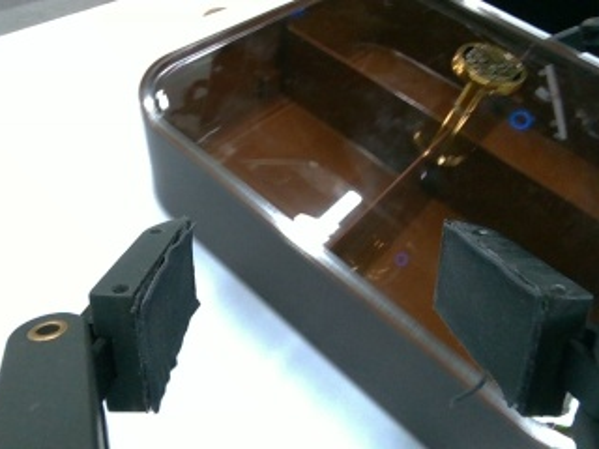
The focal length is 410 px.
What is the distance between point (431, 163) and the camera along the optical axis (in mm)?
222

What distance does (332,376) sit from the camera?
190 millimetres

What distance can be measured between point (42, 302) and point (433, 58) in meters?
0.320

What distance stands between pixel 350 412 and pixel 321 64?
7.70 inches

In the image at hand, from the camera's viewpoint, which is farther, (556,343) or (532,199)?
(532,199)

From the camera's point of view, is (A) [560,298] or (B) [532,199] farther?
(B) [532,199]

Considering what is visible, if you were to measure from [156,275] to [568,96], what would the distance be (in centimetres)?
31.1

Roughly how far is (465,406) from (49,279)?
188mm

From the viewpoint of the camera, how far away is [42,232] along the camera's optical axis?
20.5 cm

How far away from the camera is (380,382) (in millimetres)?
169

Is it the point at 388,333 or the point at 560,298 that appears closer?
the point at 560,298

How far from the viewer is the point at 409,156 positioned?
9.82 inches

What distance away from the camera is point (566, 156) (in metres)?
0.300

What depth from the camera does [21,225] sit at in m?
0.205

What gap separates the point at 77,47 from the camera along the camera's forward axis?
0.974 feet

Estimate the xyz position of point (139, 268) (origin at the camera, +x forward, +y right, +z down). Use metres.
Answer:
(0.074, -0.030, 0.008)

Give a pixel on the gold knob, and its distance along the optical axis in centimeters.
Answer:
(487, 64), 19.0 centimeters

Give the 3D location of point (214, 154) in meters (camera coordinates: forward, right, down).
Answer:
(0.252, -0.053, -0.044)
